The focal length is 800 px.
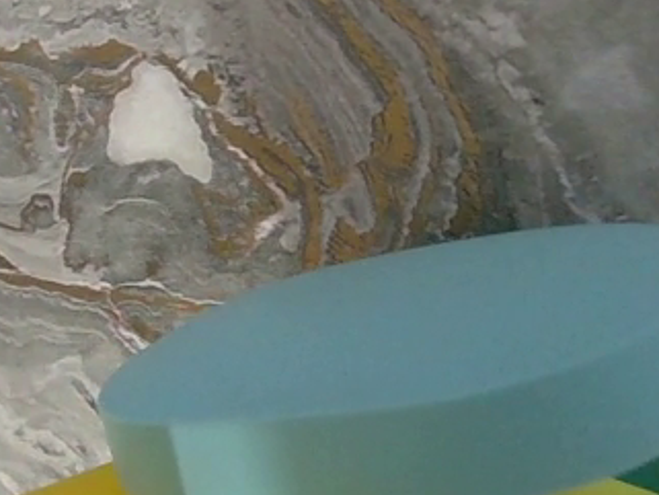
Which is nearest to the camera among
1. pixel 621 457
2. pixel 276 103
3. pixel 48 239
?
pixel 621 457

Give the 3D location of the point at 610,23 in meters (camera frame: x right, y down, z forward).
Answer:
(0.032, -0.026, 0.091)

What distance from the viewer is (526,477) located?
0.057m

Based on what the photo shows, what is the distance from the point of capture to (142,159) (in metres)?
0.130

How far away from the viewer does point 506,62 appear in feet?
0.320

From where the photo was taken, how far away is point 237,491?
0.063 m

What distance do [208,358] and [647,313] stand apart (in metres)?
0.040

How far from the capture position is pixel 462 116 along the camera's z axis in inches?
4.02

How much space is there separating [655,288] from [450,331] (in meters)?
0.017

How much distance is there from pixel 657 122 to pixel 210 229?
0.221 feet

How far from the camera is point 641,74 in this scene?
0.298 ft

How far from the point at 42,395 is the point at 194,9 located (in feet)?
0.271

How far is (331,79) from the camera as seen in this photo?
11.0 centimetres

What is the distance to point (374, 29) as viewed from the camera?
10.5 centimetres

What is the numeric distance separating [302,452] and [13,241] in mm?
108

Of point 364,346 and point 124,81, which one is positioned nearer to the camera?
point 364,346

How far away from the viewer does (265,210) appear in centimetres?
12.0

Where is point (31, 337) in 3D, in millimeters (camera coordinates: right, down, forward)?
(-57, 17, 154)

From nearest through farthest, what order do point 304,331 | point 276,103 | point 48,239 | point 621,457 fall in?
1. point 621,457
2. point 304,331
3. point 276,103
4. point 48,239

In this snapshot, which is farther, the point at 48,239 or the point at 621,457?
the point at 48,239

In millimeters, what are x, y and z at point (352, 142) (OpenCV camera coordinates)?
(3, -15, 111)

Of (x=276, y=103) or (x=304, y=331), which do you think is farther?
(x=276, y=103)

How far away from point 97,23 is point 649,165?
8.7 cm
